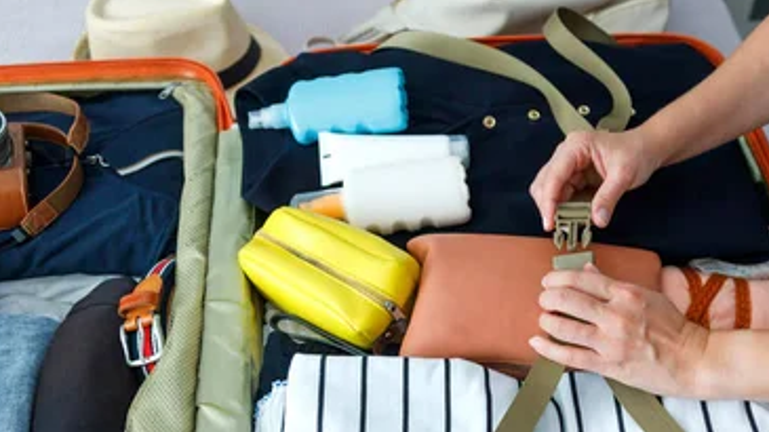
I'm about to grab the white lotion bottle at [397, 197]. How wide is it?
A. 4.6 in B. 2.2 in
B
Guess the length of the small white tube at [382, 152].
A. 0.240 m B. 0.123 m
B
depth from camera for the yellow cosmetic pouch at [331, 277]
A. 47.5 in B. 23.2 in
A
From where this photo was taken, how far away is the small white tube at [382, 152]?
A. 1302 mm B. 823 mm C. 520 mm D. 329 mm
A
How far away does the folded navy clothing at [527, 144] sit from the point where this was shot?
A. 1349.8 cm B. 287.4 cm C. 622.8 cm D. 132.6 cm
D
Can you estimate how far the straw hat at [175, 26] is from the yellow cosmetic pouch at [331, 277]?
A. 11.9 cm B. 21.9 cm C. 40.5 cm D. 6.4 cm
C
